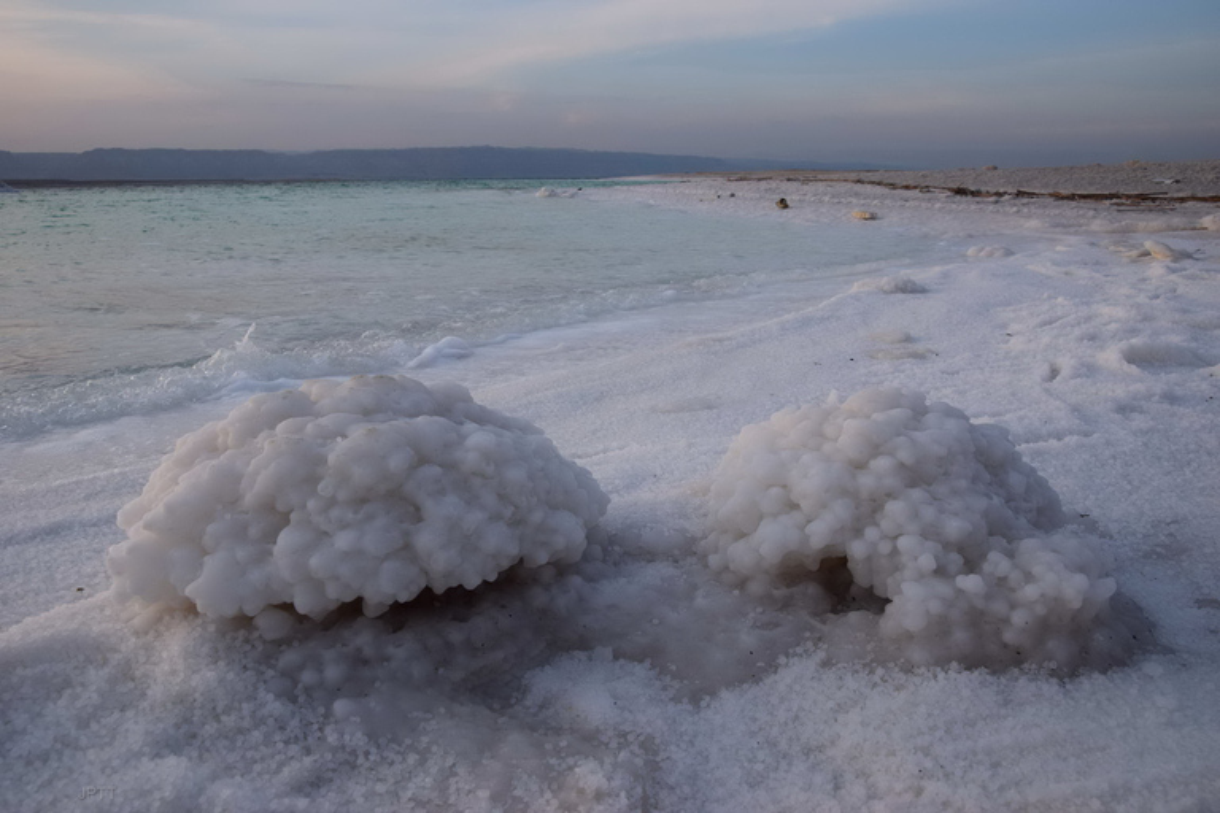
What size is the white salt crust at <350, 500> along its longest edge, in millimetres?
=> Around 470 mm long.
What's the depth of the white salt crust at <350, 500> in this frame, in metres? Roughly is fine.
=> 0.96 m, roughly.
